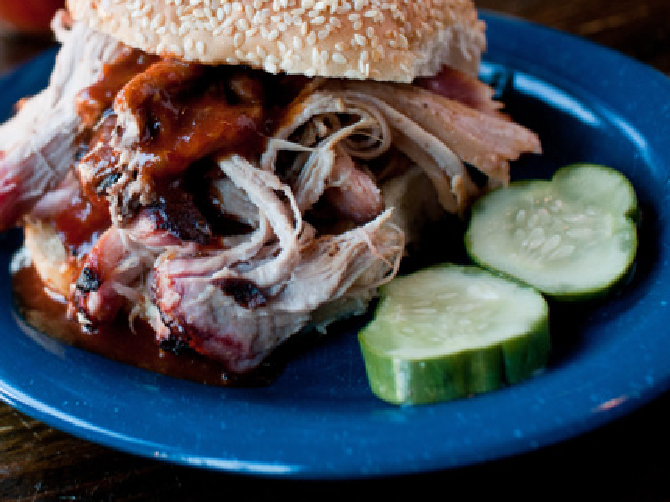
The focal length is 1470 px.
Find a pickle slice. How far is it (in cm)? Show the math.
Pixel: (454, 335)
Opposite edges: (363, 351), (547, 318)
Size in the image = √((547 - 363)² + (351 - 318)²) = 187 px
Actual size ≈ 4.2 cm
Distance = focal length · actual size / size in the image = 1470 · 4.2 / 187 = 33.0 cm
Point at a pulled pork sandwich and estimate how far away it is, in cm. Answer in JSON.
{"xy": [242, 133], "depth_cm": 37.3}
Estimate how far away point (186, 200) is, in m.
0.373
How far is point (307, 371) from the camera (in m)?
0.350
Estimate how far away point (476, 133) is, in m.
0.381
